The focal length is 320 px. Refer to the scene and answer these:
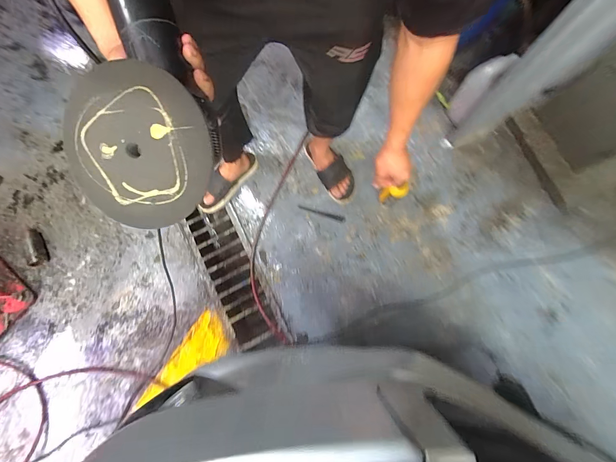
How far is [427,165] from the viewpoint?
46.78 inches

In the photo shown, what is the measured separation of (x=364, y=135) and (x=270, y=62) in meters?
0.479

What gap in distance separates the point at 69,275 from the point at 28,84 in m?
0.814

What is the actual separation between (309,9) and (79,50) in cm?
121.9

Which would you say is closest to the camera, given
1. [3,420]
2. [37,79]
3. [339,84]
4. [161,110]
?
[161,110]

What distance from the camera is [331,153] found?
111.9cm

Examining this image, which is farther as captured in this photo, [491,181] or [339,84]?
[491,181]

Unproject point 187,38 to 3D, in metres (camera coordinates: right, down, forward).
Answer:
(-0.138, -0.219, 0.360)

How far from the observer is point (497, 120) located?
1.119 metres

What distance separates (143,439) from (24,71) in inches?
58.28

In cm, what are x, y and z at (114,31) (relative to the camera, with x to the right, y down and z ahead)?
(-23.2, -24.0, 38.0)

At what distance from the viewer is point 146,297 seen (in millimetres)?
1137

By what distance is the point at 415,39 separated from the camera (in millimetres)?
437

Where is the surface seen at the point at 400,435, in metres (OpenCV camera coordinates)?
(0.119, 0.264, 0.408)

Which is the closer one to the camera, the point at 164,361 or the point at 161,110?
the point at 161,110

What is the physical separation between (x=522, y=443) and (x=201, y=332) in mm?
939

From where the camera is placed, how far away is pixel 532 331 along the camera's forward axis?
1076 millimetres

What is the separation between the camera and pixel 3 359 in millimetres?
1105

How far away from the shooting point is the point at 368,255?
3.730 feet

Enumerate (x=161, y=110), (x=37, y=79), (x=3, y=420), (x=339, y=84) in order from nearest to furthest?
(x=161, y=110) < (x=339, y=84) < (x=3, y=420) < (x=37, y=79)

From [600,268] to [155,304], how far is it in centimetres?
156.4

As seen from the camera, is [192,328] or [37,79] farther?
[37,79]

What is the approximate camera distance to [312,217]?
1159 mm
